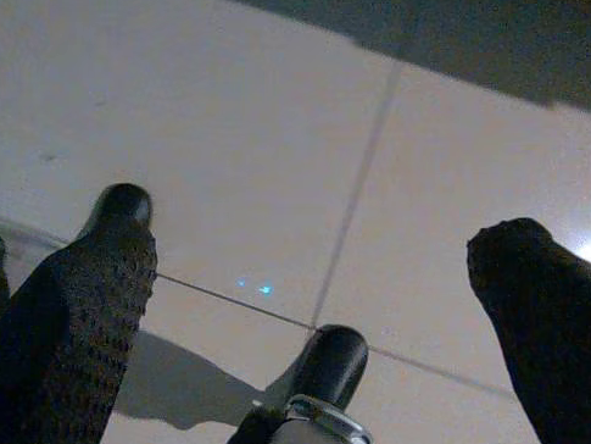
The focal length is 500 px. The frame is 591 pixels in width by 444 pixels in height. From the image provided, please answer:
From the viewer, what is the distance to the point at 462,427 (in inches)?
24.03

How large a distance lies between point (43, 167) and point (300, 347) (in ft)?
1.33

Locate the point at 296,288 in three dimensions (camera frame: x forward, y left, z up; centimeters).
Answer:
(61.6, -0.1, -8.2)

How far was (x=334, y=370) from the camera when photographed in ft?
1.98

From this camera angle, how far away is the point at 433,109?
0.64 metres

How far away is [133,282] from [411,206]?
566mm

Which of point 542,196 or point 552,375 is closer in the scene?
point 552,375

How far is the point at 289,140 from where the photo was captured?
630 millimetres

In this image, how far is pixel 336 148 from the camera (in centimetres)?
63.0

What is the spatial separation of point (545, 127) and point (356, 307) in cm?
33.8

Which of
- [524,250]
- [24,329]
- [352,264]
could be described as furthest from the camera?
[352,264]

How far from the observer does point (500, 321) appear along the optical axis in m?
0.09

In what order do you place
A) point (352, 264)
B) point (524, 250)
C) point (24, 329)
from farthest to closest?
point (352, 264)
point (524, 250)
point (24, 329)

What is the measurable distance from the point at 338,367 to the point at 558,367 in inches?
21.72

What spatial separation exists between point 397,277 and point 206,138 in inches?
11.82

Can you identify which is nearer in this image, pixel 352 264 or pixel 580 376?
pixel 580 376

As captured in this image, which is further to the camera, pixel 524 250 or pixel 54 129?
pixel 54 129

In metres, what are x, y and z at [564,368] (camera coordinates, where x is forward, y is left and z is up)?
(0.075, -0.040, -0.022)

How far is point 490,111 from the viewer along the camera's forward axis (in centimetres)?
63.5

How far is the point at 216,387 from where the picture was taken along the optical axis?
628 mm

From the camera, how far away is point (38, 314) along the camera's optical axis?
0.215 feet

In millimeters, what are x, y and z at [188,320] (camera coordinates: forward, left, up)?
(631, 138, -125)
